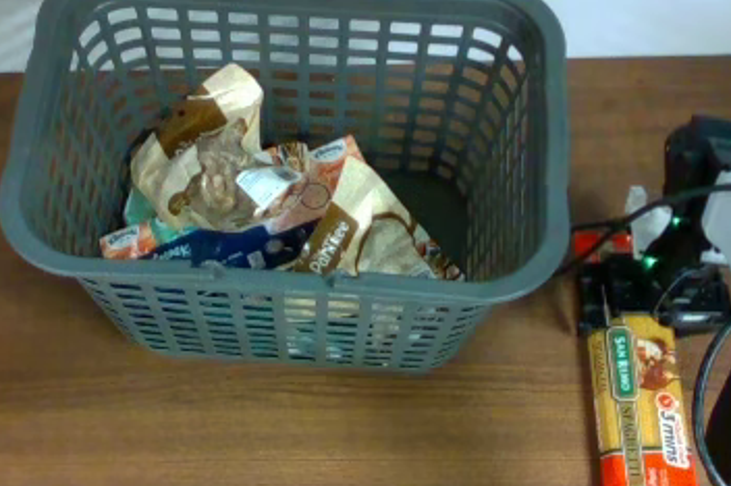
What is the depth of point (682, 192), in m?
0.737
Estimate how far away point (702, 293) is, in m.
0.875
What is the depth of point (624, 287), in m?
0.875
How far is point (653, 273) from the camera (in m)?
0.843
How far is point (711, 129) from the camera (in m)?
0.801
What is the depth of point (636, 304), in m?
0.868
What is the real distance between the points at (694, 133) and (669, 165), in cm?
3.4
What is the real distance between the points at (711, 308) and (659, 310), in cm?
4.9
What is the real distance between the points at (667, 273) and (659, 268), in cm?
0.9
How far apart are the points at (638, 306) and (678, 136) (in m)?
0.153
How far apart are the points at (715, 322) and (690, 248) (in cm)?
12.6
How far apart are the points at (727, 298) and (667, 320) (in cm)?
7.2
